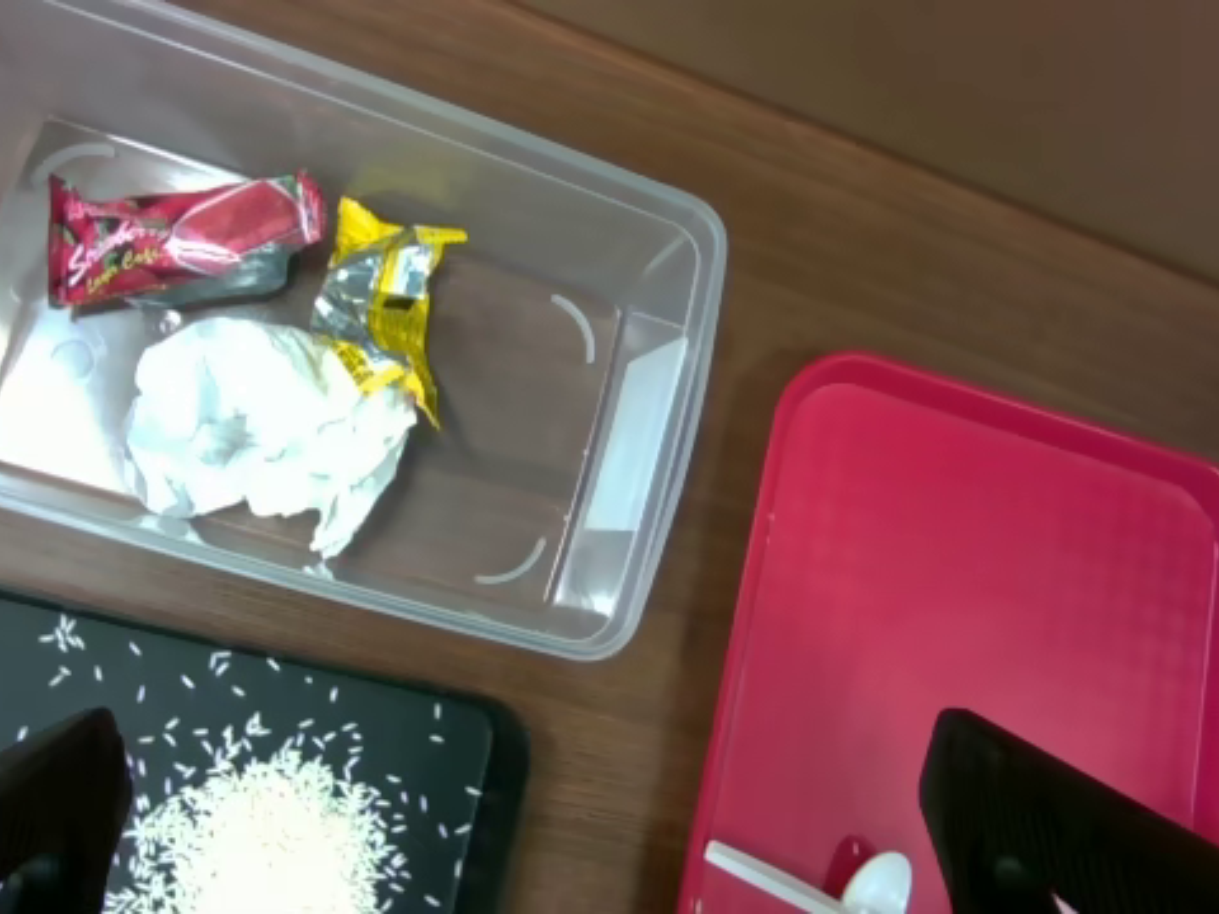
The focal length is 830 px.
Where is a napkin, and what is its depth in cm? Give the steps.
Position in the image: (265, 432)
Endpoints: (133, 404), (399, 462)
Size in the image = √((399 - 133)² + (462 - 404)²) = 272 px
Actual size ≈ 11.5 cm
Depth = focal length × actual size / size in the image = 830 × 11.5 / 272 = 35.1 cm
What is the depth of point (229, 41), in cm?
30.4
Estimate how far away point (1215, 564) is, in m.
0.465
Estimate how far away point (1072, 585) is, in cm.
44.6
